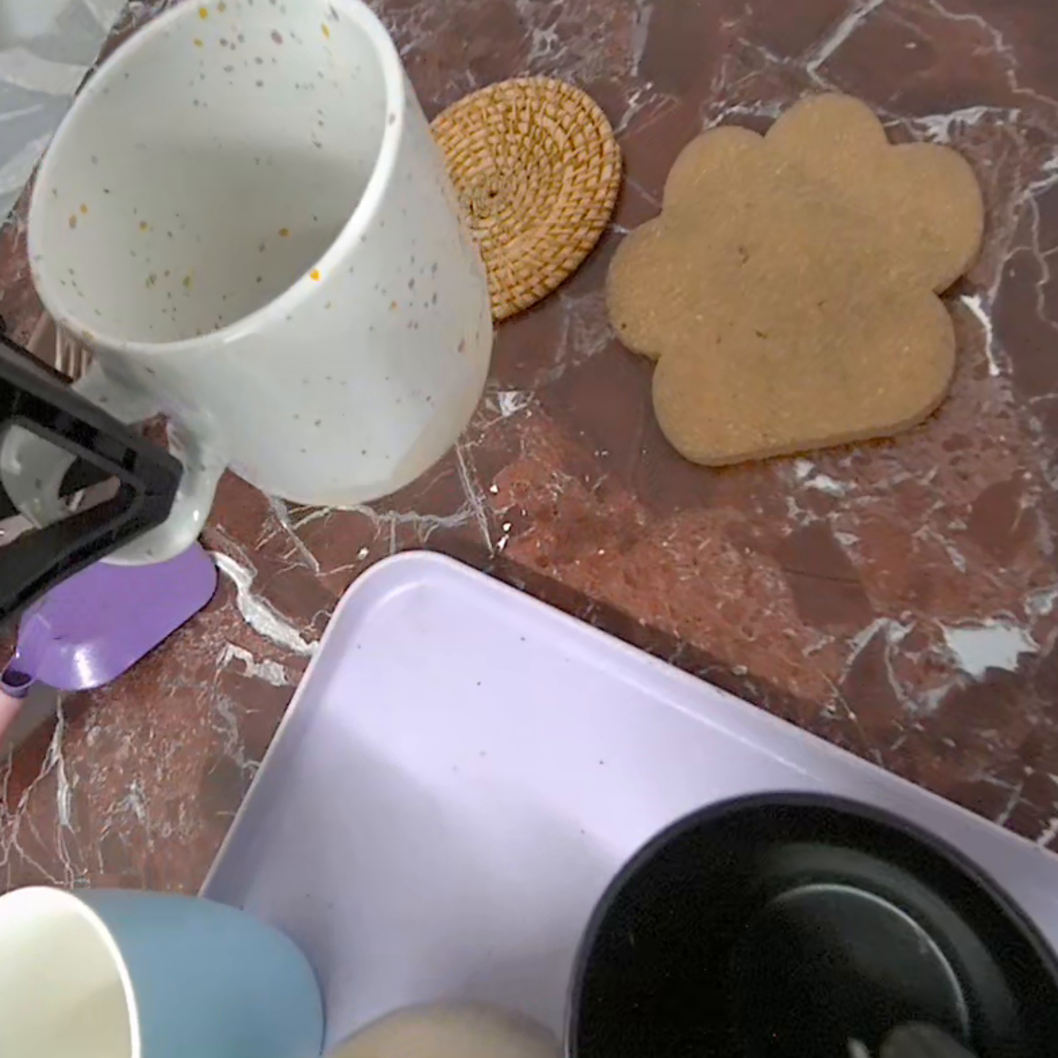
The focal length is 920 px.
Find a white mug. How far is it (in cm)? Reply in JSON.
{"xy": [249, 242], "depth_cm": 26.0}
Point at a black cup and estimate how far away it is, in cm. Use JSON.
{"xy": [799, 923], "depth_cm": 24.8}
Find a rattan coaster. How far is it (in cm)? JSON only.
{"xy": [529, 141], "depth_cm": 37.4}
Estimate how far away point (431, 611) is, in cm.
33.7
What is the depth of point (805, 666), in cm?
27.6
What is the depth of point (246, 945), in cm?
28.5
